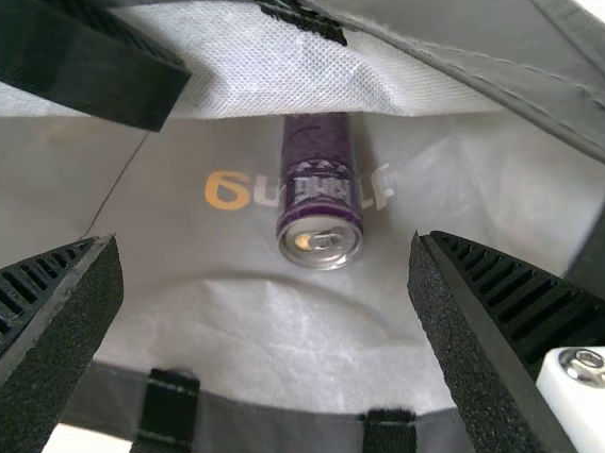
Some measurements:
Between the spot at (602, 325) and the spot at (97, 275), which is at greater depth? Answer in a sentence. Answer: The spot at (97, 275) is deeper.
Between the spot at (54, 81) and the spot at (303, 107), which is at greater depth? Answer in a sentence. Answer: The spot at (303, 107) is deeper.
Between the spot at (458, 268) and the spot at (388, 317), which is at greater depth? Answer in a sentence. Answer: The spot at (388, 317) is deeper.
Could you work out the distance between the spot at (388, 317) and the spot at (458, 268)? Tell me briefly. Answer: Somewhere around 20.5 cm.
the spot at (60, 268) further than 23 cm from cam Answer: no
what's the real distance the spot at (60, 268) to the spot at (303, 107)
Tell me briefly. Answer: Estimated: 8.6 cm.
